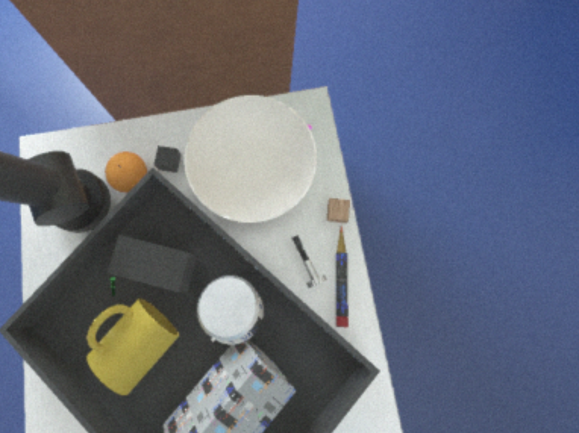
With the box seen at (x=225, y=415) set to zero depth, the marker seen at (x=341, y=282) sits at 118 millimetres.
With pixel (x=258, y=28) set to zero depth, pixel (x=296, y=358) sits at -330 millimetres.
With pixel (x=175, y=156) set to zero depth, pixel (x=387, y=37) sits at 1041 millimetres.
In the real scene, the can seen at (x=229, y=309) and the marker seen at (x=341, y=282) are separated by 168 millimetres, point to point.
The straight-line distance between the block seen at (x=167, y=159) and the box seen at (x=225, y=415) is 358 millimetres.
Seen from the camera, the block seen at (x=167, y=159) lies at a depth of 699 millimetres.
